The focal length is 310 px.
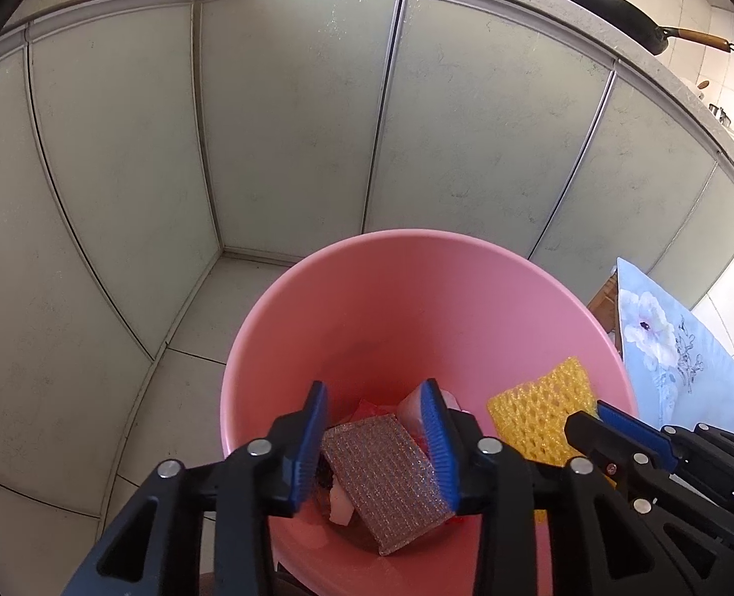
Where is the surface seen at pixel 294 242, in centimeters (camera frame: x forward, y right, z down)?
(74.3, -17.8, -13.7)

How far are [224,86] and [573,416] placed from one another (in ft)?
2.268

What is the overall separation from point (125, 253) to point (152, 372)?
0.282 meters

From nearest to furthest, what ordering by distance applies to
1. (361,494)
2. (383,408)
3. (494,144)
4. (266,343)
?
(266,343) < (361,494) < (383,408) < (494,144)

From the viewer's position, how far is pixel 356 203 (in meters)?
0.642

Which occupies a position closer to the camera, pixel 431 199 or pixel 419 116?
pixel 419 116

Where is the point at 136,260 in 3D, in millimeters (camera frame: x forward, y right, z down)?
(447, -414, -72)

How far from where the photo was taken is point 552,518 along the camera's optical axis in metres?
0.057

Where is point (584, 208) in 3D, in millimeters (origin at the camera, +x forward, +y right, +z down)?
(538, 470, -201)

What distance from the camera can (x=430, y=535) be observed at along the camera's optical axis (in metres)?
0.228

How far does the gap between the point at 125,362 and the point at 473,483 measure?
0.615 m

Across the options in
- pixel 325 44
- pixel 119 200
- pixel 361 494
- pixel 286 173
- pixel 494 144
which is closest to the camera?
pixel 361 494

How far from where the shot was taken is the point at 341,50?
15.94 inches

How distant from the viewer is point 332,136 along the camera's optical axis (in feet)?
1.749

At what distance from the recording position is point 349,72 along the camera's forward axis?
0.436m

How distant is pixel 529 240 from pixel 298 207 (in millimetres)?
525

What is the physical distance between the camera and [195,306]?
69.8 centimetres

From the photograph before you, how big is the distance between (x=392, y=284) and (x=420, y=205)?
17.67 inches

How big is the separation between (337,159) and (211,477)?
0.595 m

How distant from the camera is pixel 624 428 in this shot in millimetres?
95

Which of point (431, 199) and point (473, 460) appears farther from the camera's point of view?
point (431, 199)

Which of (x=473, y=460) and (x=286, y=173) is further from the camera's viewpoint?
(x=286, y=173)

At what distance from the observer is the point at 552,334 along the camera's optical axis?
0.191 metres
